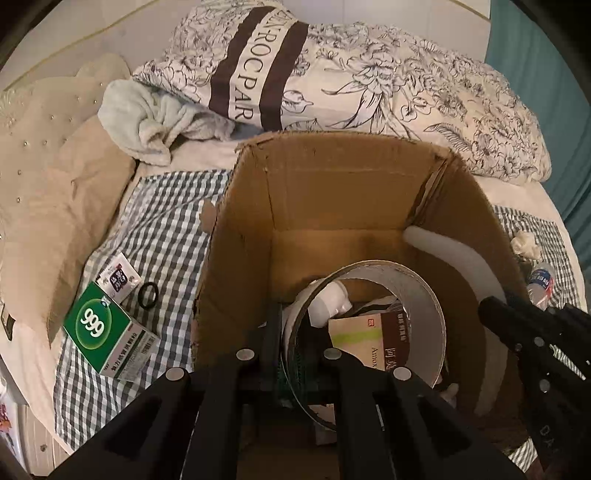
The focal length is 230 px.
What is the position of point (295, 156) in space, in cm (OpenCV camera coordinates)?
(0.9, -9.4, 20.6)

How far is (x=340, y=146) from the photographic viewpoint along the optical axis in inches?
7.62

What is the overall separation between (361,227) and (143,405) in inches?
11.72

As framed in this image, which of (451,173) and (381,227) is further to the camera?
(381,227)

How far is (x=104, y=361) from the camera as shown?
154mm

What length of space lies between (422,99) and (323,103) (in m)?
0.200

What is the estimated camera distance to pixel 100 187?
1.047 ft

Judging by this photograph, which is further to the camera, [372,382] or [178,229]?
[178,229]

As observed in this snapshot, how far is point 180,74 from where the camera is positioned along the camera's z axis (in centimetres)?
29.6

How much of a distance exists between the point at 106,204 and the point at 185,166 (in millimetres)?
186

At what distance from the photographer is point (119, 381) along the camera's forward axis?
19.7cm

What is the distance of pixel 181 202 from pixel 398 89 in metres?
0.439

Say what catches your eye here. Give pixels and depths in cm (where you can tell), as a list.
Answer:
- carton (369,343): 17.3 cm
- open cardboard box (332,177): 22.7 cm
- wide tape roll (425,318)
- small packet (118,277): 27.3 cm
- black ring (147,294)

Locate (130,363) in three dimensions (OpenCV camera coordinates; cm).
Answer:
(-17.7, 12.5, 19.2)

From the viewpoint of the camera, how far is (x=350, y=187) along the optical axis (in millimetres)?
236

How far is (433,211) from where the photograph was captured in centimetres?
23.2

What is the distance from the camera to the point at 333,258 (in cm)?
28.2

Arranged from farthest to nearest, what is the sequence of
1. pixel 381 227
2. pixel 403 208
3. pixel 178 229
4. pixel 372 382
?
pixel 178 229
pixel 381 227
pixel 403 208
pixel 372 382
